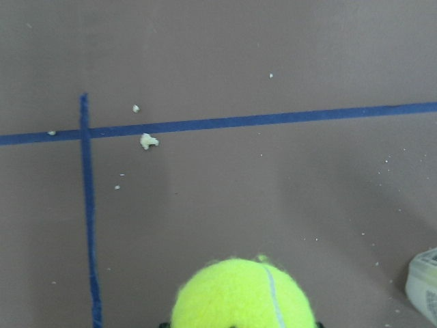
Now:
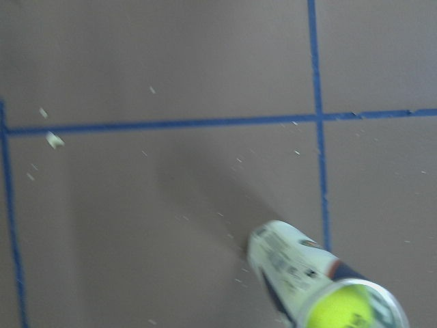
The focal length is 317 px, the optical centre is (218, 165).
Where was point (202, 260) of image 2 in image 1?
[342, 300]
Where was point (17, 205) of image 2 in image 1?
[99, 225]
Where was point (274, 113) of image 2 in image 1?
[429, 97]
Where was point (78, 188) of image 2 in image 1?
[176, 202]
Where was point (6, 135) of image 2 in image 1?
[88, 135]
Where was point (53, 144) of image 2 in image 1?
[145, 144]
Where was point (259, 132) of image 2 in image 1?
[411, 124]
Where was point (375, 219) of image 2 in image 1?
out of view
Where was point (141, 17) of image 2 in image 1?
out of view
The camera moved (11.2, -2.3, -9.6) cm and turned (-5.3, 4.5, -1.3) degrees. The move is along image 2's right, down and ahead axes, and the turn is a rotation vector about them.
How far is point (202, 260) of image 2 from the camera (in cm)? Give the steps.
Match in image 1: (342, 300)
Lens distortion: small
Corrected for the turn = (342, 300) rotated by (5.3, -4.5, 1.3) degrees = (308, 266)
Disparity in x = 308 - 202 = 106 px
Pixels from centre = 308 - 218 = 90 px
Depth = (focal length * move right - pixels from centre * move ahead) / disparity = (317 * 11.2 - 90 * (-9.6)) / 106 = (3550.4 - (-864)) / 106 = 4414.4 / 106 = 41.6 cm
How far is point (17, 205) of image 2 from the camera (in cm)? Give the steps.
Match in image 1: (99, 225)
Lens distortion: small
Corrected for the turn = (99, 225) rotated by (5.3, -4.5, 1.3) degrees = (70, 194)
Disparity in x = 70 - 17 = 53 px
Pixels from centre = 70 - 218 = -148 px
Depth = (focal length * move right - pixels from centre * move ahead) / disparity = (317 * 11.2 - (-148) * (-9.6)) / 53 = (3550.4 - 1420.8) / 53 = 2129.6 / 53 = 40.2 cm
